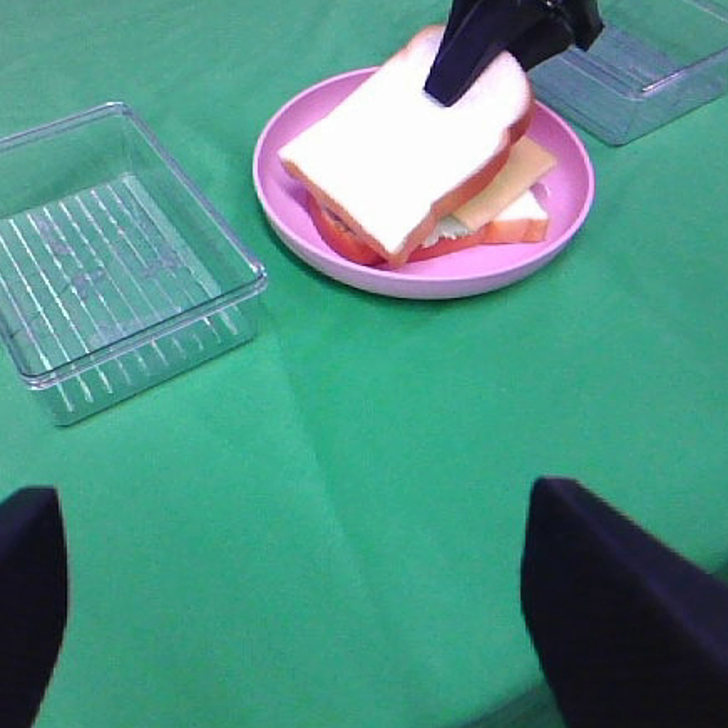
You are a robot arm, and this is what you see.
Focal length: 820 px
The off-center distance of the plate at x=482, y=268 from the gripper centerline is 0.119 meters right.
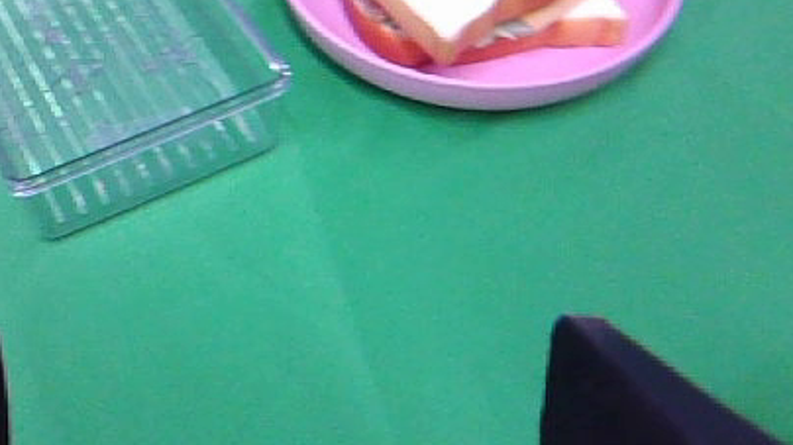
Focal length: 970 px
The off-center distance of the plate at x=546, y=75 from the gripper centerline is 0.143 meters right.
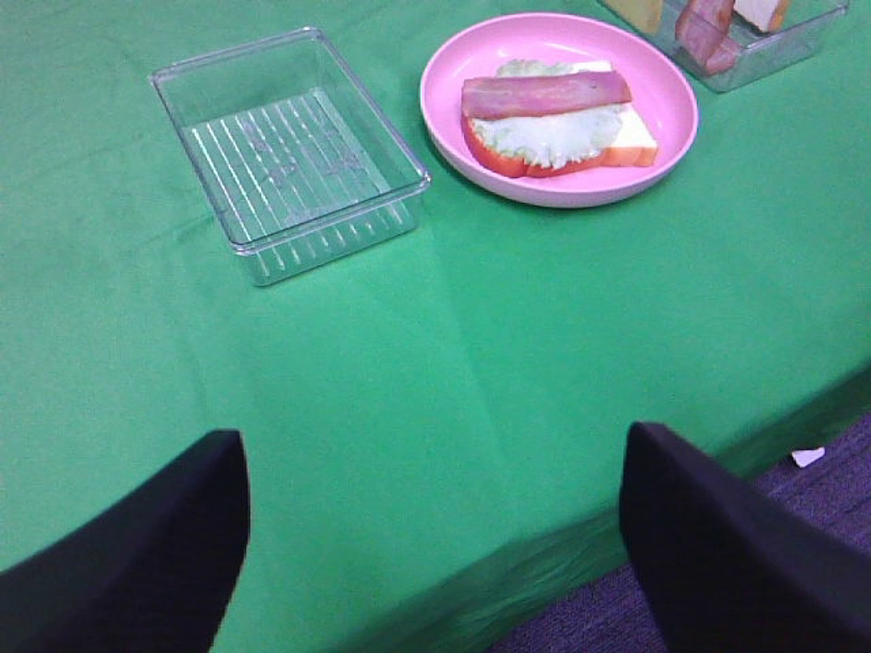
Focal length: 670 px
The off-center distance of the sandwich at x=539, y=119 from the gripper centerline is 0.086 meters right.
